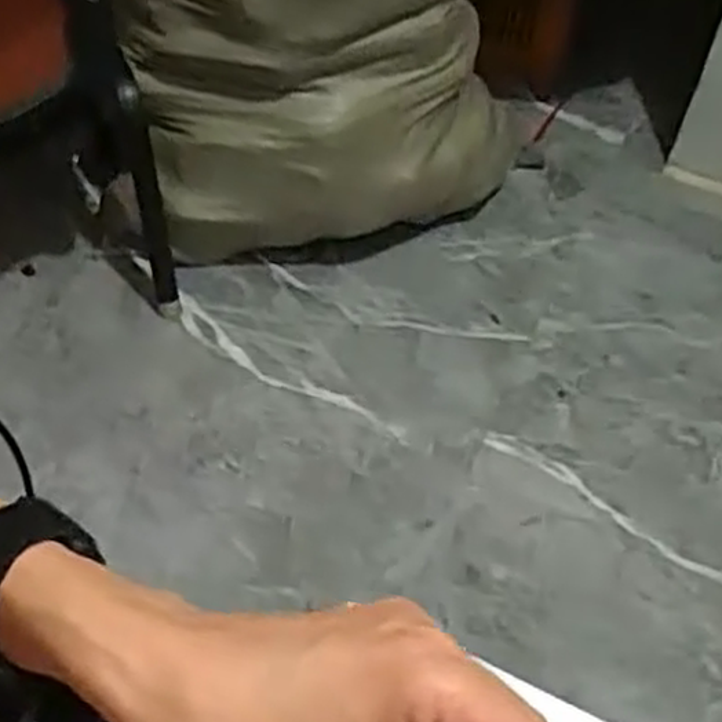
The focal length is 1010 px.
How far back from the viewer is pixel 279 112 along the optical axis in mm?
1604

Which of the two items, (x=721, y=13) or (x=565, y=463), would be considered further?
(x=721, y=13)

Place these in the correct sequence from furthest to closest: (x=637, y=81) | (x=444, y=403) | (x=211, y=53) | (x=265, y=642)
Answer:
(x=637, y=81), (x=444, y=403), (x=211, y=53), (x=265, y=642)

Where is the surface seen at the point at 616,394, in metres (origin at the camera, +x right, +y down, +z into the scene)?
(0.425, 0.053, 1.745)

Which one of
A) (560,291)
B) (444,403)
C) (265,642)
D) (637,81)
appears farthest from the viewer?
(637,81)

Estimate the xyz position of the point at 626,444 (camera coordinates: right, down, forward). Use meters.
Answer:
(0.426, 0.131, 1.693)

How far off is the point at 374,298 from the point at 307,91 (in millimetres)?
394

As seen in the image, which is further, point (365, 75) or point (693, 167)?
point (693, 167)

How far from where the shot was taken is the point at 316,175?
163.7 cm

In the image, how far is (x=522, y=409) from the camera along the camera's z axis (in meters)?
1.696

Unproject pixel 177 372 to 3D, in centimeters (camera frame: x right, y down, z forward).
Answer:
(-31.0, 1.8, 167.3)

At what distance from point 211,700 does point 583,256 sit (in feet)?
5.627

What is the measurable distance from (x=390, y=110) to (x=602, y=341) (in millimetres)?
568

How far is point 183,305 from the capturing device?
176.5 cm

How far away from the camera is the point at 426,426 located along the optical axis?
5.447ft

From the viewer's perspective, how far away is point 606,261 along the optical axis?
191.1 cm

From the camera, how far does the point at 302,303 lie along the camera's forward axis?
1.806 meters

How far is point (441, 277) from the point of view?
1.820 meters

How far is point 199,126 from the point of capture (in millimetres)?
1615

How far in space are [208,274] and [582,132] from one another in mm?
876

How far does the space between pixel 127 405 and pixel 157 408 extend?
5.3 cm

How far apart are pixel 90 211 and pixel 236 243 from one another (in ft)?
0.926

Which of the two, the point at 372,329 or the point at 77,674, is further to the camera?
the point at 372,329
